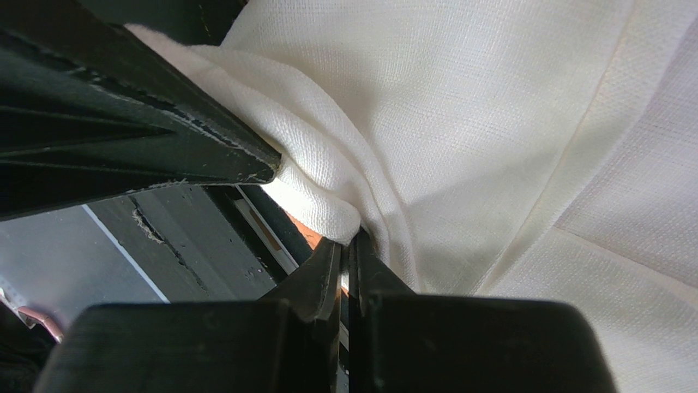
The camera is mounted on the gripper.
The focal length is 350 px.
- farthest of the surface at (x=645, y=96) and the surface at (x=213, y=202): The surface at (x=213, y=202).
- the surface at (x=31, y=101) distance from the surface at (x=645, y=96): 13.6 centimetres.
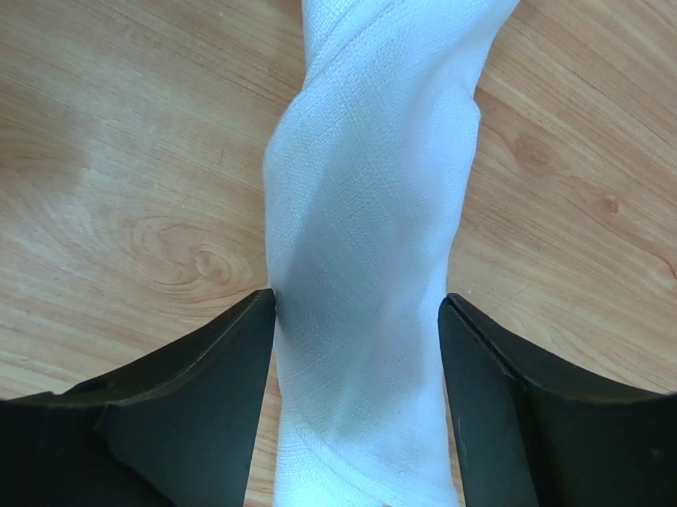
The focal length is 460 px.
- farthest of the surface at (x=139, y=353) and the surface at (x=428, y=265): The surface at (x=139, y=353).
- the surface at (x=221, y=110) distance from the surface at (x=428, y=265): 9.0 centimetres.
